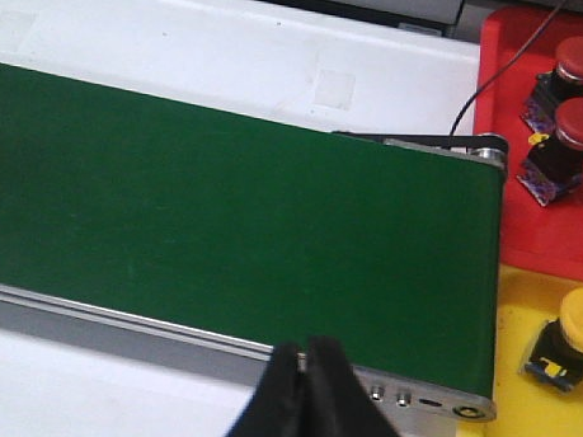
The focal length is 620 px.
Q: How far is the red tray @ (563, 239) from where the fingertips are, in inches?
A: Around 14.8 inches.
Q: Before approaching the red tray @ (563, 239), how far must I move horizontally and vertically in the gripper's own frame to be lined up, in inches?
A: 7.1 inches to the right and 3.9 inches down.
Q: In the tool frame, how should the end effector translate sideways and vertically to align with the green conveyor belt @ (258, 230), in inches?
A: 1.1 inches to the left and 2.4 inches down.
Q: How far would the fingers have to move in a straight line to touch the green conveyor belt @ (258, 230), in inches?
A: Around 9.6 inches.
